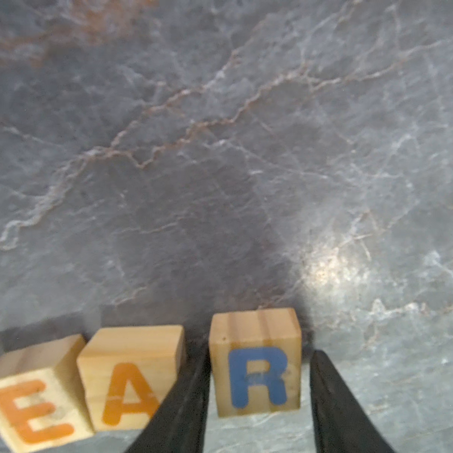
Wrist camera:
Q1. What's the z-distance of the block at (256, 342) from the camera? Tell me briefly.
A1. It's 7.9 cm away.

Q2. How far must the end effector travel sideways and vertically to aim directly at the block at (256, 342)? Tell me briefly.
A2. Approximately 0.1 cm right and 2.1 cm up.

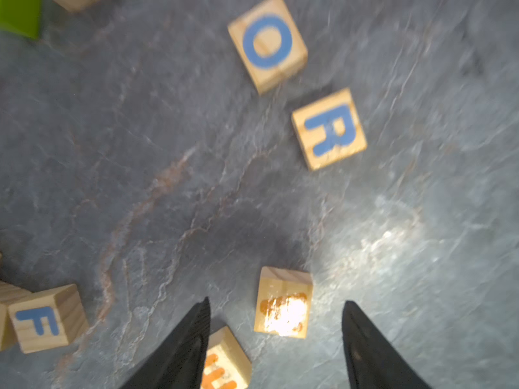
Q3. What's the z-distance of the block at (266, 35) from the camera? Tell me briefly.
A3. It's 10.8 cm away.

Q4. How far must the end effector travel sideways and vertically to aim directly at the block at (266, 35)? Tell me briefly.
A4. Approximately 0.1 cm left and 10.4 cm up.

